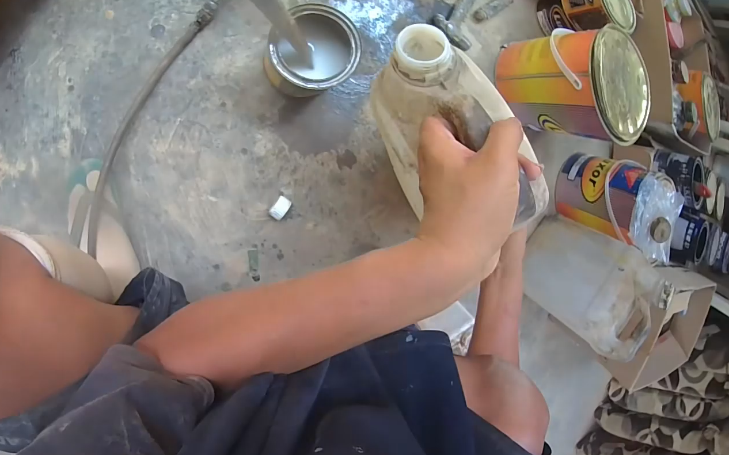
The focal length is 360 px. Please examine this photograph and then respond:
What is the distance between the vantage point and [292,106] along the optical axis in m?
0.504

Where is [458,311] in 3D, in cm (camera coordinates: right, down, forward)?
(17.6, 14.7, 62.1)

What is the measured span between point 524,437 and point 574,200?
576 mm

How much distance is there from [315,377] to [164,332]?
0.111 meters

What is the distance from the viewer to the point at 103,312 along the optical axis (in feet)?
0.637

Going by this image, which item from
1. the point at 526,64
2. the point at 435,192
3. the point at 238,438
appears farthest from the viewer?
the point at 526,64

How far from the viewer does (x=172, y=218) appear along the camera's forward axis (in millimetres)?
493

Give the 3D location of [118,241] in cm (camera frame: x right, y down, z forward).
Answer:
(-34.8, 1.2, 42.0)

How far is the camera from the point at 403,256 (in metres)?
0.198

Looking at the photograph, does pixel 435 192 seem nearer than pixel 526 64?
Yes

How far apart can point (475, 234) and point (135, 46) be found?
52.7cm

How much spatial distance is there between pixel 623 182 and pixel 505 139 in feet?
1.728

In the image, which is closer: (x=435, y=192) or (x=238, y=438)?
(x=238, y=438)

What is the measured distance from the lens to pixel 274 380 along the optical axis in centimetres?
21.2

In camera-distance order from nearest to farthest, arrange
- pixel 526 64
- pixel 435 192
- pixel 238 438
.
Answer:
pixel 238 438 → pixel 435 192 → pixel 526 64

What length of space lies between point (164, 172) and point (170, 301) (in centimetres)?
27.1

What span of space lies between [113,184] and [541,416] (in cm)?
60.9

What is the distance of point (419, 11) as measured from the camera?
1.697ft

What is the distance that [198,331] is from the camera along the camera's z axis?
8.03 inches

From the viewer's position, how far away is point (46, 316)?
129mm

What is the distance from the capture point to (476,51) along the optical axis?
561 millimetres

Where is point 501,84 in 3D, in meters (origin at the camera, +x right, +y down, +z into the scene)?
(0.259, -0.262, 0.581)
